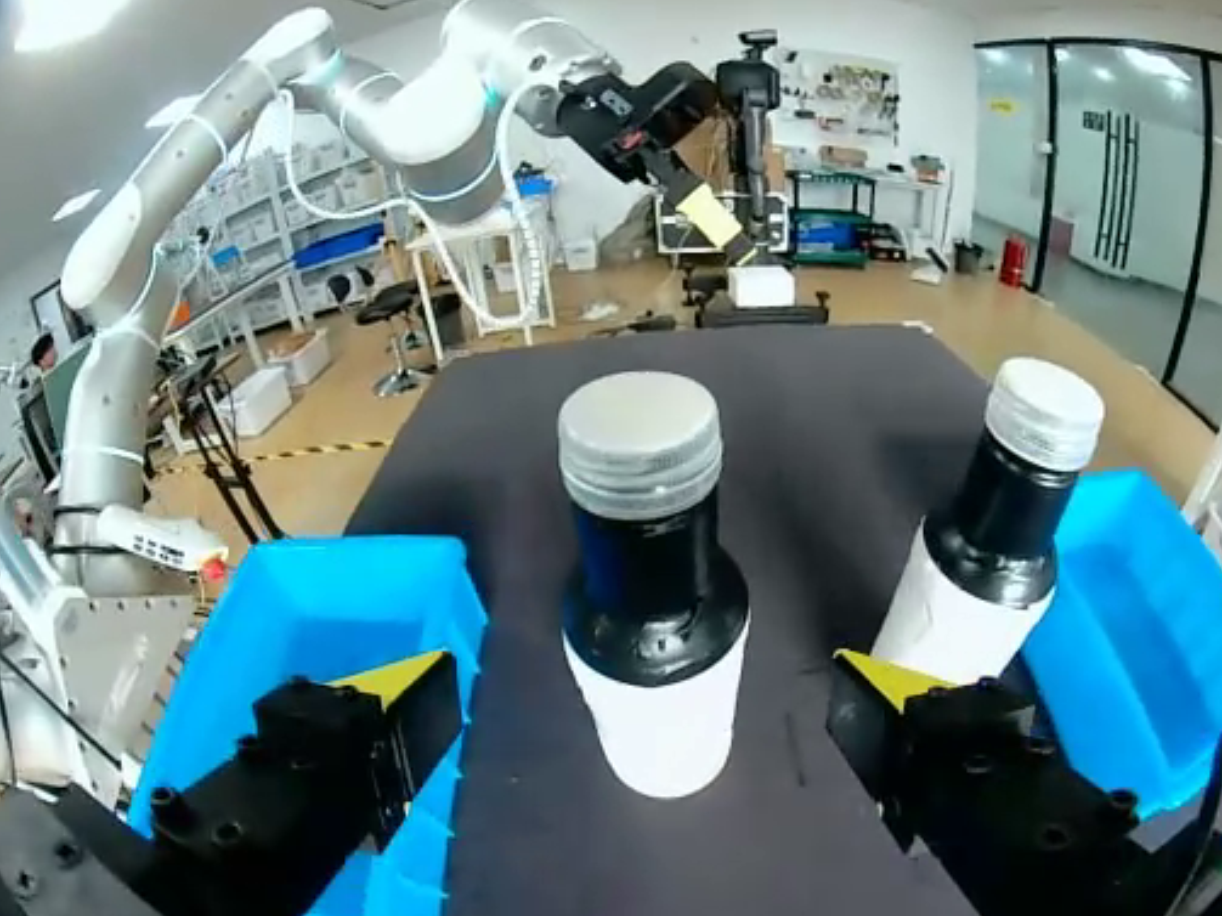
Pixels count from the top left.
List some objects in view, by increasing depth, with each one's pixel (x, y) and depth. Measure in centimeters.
1. black and white bottle: [657, 611]; 13.6 cm
2. black and white bottle: [980, 572]; 15.0 cm
3. white box: [256, 402]; 203.3 cm
4. black stool: [392, 302]; 212.6 cm
5. white box: [749, 285]; 234.6 cm
6. white box: [314, 355]; 253.7 cm
7. red fire extinguisher: [1014, 253]; 312.9 cm
8. white box: [579, 256]; 367.9 cm

